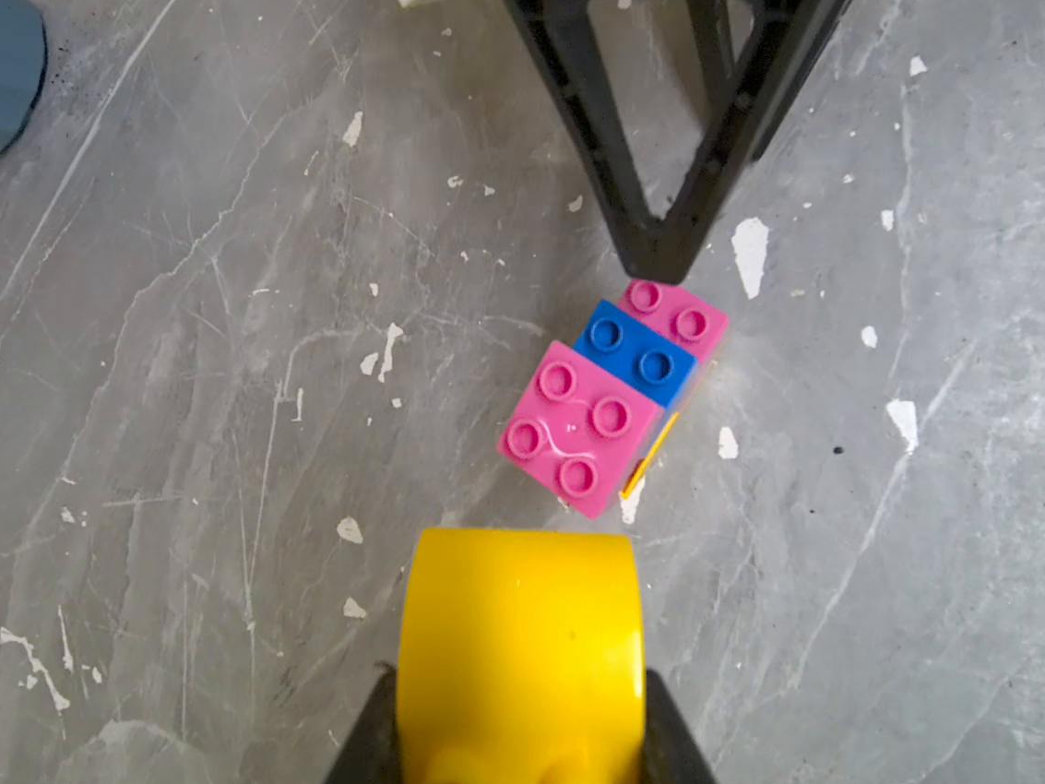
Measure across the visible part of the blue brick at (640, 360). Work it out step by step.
True size ≈ 3.1 cm
Edges: (586, 326), (684, 388)
Apparent size = √((684 - 586)² + (388 - 326)²) = 116 px
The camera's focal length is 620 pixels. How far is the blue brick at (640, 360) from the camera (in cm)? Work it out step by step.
Depth = focal length · true size / apparent size = 620 · 3.1 / 116 = 16.6 cm
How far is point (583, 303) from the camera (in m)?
0.240
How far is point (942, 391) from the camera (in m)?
0.197
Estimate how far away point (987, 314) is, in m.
0.195
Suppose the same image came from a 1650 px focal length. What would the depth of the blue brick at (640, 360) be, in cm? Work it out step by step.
Depth = focal length · true size / apparent size = 1650 · 3.1 / 116 = 44.1 cm
